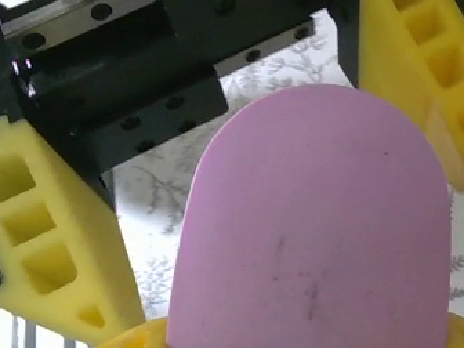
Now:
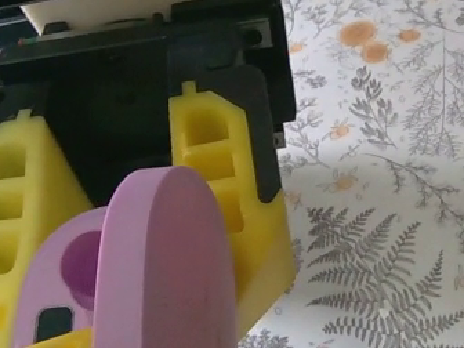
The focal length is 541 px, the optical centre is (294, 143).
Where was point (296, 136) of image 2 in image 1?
[297, 58]
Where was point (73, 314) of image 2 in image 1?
moved
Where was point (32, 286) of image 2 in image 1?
moved
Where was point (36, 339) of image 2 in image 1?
moved
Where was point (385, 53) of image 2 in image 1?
out of view
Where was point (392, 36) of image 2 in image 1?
out of view
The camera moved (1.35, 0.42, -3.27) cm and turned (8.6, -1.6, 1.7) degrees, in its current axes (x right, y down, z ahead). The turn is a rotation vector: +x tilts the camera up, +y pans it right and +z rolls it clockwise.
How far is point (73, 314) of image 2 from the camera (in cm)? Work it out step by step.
In image 1: it moved, so can't triangulate
Depth by eye ≈ 10.7 cm
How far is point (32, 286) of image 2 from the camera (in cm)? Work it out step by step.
In image 1: it moved, so can't triangulate
Depth by eye ≈ 11.1 cm
